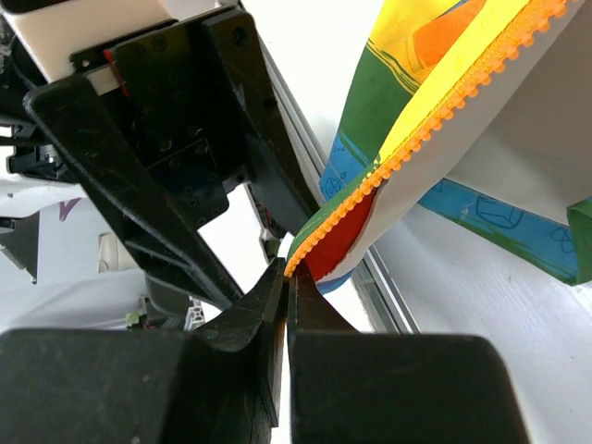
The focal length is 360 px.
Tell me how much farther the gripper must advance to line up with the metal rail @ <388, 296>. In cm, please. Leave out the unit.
4.8
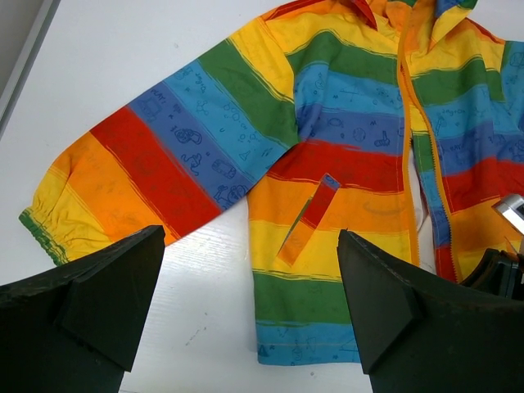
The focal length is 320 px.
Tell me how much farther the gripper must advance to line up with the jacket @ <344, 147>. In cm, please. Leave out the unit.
24.2
